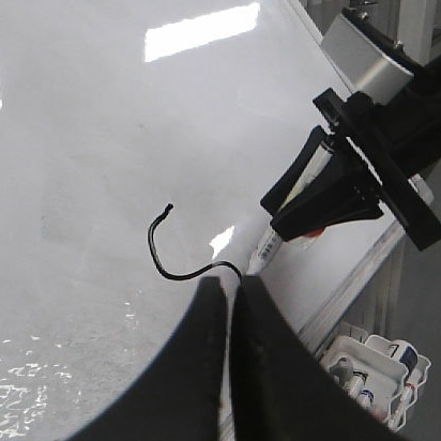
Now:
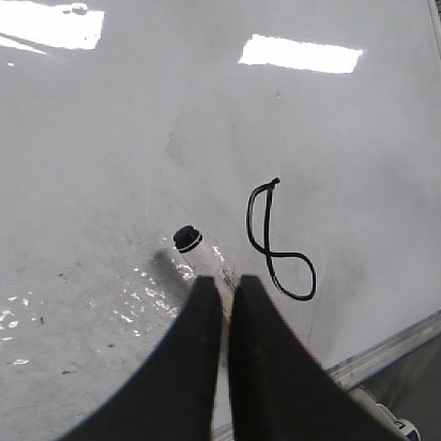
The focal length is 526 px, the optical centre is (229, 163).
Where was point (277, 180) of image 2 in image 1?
[170, 206]
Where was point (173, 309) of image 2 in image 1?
[108, 377]
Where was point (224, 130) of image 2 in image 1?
[96, 186]
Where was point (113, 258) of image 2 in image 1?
[27, 362]
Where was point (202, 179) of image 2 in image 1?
[92, 243]
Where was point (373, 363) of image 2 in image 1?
[328, 320]
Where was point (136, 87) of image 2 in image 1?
out of view
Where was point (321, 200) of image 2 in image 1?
[222, 202]
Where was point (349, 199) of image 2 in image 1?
[249, 187]
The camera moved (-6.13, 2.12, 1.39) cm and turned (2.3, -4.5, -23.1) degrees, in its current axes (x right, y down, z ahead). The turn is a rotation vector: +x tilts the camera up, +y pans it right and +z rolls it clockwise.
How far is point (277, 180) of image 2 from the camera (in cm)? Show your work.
Match in image 1: (170, 206)
Lens distortion: small
Corrected for the turn = (170, 206) rotated by (-2.3, 4.5, 23.1) degrees = (194, 208)
Disparity in x = 194 - 277 = -83 px
Pixels from centre = 194 - 229 = -35 px
Depth = (focal length · move right - pixels from centre · move ahead) / disparity = (526 · (-6.13) - (-35) · 1.39) / (-83) = (-3224.38 - (-48.65)) / (-83) = -3175.73 / (-83) = 38.3 cm
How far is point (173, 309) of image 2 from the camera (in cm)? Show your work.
Match in image 1: (108, 377)
Lens distortion: small
Corrected for the turn = (108, 377) rotated by (-2.3, 4.5, 23.1) degrees = (71, 340)
Disparity in x = 71 - 173 = -102 px
Pixels from centre = 71 - 229 = -158 px
Depth = (focal length · move right - pixels from centre · move ahead) / disparity = (526 · (-6.13) - (-158) · 1.39) / (-102) = (-3224.38 - (-219.62)) / (-102) = -3004.76 / (-102) = 29.5 cm
